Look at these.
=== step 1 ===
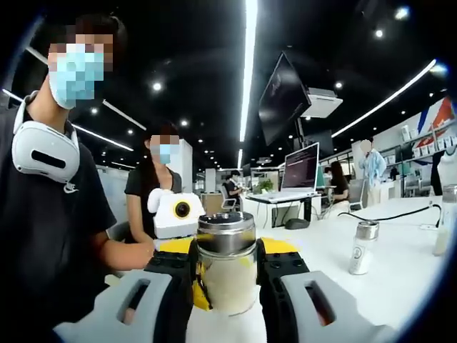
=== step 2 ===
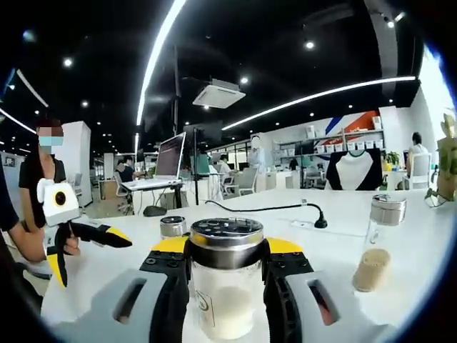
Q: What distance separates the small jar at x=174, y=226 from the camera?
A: About 0.207 m
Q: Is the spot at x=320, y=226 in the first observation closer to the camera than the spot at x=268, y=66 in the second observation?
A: Yep
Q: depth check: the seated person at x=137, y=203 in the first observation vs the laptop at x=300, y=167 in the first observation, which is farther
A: The laptop
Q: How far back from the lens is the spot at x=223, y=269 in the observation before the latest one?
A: About 0.092 m
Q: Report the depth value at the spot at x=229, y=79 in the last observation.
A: About 2.950 m
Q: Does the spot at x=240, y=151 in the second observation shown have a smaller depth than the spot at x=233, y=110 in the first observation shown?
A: Nope
